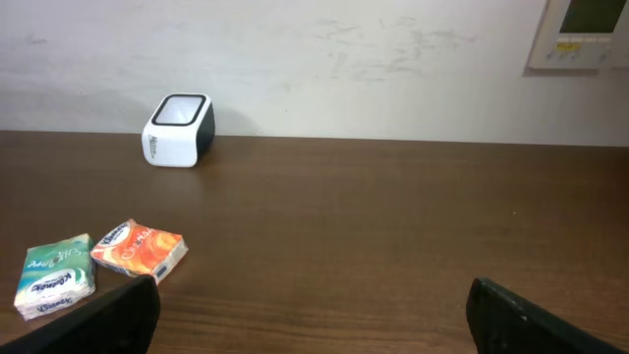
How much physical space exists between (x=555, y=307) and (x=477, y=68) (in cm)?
41.0

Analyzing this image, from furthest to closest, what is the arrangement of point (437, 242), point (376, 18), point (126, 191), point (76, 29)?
point (76, 29) → point (376, 18) → point (126, 191) → point (437, 242)

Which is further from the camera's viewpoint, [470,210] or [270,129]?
[270,129]

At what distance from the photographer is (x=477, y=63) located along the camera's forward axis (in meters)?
0.548

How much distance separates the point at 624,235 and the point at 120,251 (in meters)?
0.570

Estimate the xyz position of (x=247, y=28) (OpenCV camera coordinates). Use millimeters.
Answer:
(-110, -252, 542)

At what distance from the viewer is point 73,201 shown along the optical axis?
1.430 ft

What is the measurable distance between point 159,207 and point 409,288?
32.5cm

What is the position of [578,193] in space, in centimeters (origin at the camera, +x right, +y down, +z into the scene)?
(39.2, 2.6, 46.4)

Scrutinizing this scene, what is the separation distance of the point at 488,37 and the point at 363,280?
46.5cm

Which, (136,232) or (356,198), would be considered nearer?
(136,232)

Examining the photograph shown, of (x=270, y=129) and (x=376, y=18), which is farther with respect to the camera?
(x=270, y=129)

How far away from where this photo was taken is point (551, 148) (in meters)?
0.600

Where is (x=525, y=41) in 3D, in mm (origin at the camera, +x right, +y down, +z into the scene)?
(357, -224, 527)

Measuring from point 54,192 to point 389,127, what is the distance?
558 millimetres

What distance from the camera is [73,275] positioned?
28.4 centimetres

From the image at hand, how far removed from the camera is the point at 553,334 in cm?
6.2

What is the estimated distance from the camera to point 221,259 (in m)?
0.342

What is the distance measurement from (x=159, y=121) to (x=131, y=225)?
0.776ft

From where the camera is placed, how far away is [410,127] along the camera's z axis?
614 millimetres

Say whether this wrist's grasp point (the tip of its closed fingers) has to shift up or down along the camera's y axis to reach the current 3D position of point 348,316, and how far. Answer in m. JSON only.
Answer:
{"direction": "down", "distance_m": 0.090}

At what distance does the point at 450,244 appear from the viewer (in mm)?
365

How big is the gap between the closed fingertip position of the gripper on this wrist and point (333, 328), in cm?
20.1

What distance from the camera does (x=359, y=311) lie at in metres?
0.286

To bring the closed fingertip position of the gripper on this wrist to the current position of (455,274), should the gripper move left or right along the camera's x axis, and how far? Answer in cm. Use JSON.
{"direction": "right", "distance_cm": 14.7}

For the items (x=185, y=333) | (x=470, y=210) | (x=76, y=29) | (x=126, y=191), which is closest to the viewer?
(x=185, y=333)

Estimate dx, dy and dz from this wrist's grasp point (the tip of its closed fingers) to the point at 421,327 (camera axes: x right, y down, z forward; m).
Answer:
(0.094, 0.096, 0.177)
